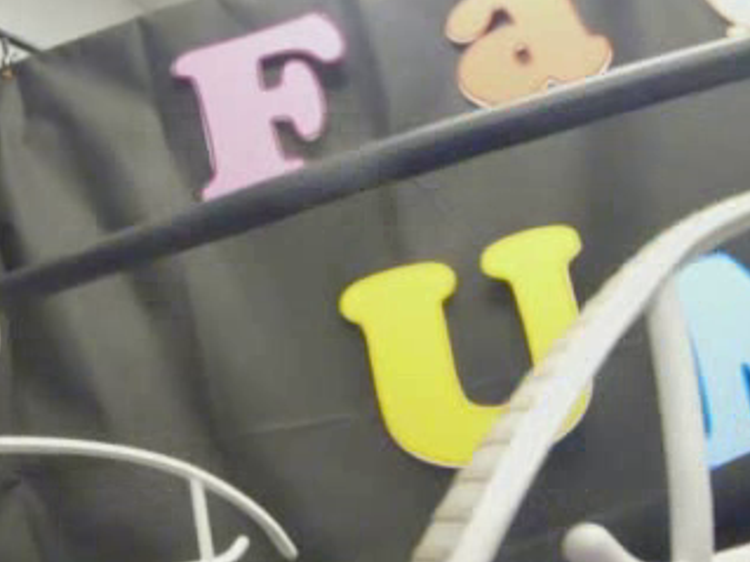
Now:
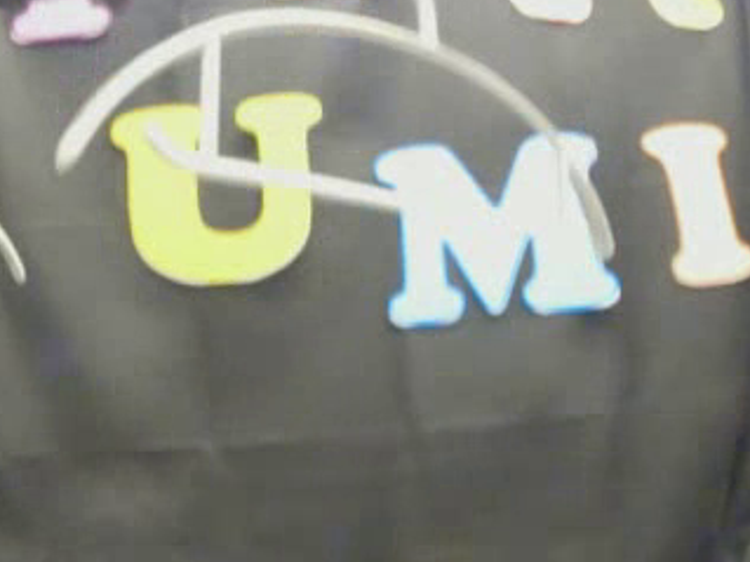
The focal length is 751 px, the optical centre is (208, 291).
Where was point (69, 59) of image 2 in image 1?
[273, 226]
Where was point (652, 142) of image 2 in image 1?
out of view
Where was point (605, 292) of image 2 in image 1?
out of view
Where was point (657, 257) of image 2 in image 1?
out of view
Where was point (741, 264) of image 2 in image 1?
out of view
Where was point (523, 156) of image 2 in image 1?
out of view
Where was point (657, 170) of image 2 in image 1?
out of view
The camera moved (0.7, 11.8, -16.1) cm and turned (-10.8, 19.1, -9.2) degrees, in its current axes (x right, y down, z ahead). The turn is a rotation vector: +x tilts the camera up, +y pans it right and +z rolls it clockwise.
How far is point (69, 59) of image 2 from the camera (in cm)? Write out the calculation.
Same point in image 1: (273, 226)
Lens distortion: too large to triangulate
Depth by eye ≈ 129.5 cm
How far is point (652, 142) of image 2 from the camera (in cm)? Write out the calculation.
Same point in image 1: out of view, so can't triangulate
Depth by eye ≈ 119.2 cm
